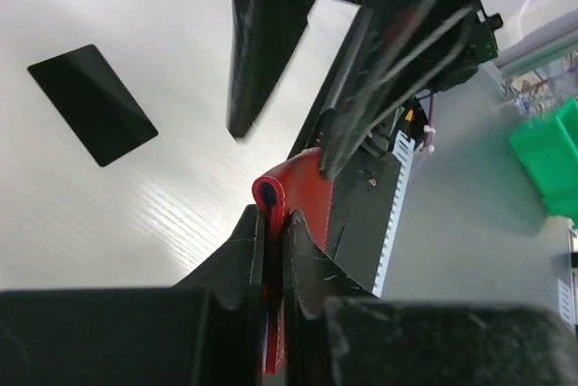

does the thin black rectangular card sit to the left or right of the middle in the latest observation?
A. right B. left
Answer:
B
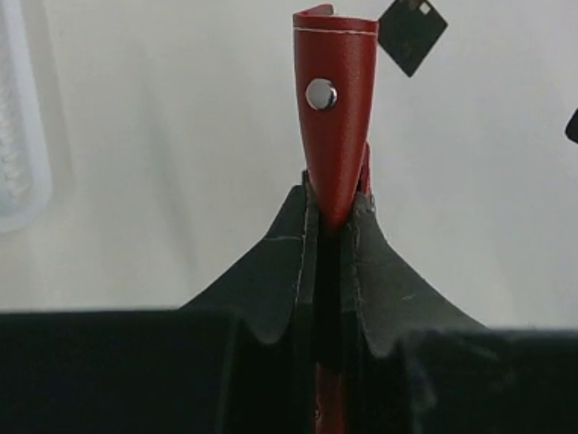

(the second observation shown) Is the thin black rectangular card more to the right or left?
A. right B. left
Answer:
A
